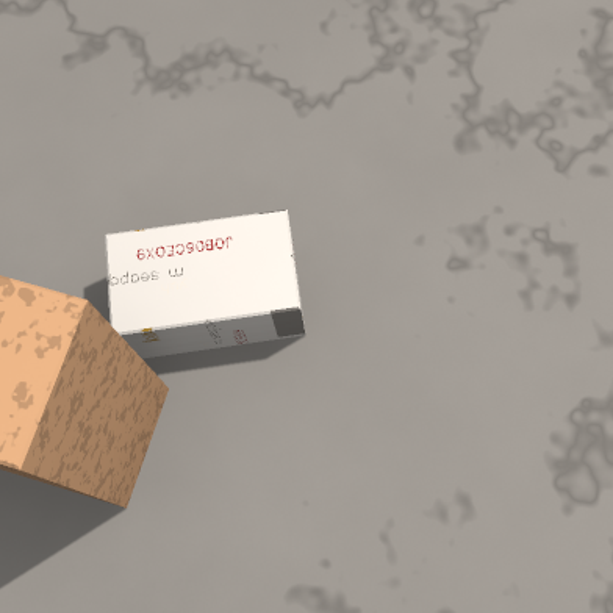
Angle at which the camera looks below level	74 degrees
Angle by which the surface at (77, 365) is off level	90 degrees
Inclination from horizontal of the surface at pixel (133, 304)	0 degrees
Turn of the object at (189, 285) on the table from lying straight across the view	8 degrees
